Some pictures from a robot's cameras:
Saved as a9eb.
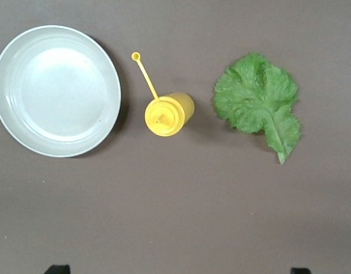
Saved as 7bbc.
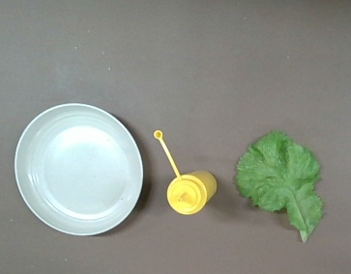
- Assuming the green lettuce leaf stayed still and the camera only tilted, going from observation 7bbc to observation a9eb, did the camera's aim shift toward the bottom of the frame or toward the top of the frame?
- toward the bottom of the frame
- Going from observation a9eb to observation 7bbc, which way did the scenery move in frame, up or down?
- down
